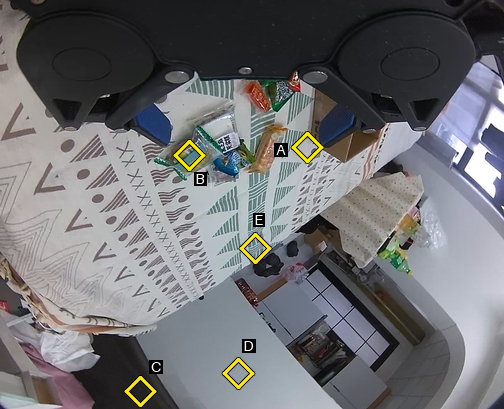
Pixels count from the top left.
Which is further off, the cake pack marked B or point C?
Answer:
point C
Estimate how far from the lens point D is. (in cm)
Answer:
120.9 centimeters
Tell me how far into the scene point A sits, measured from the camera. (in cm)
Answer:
51.4 centimeters
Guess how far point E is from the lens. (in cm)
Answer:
68.4 centimeters
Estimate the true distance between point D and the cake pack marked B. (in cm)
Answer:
147.6 centimeters
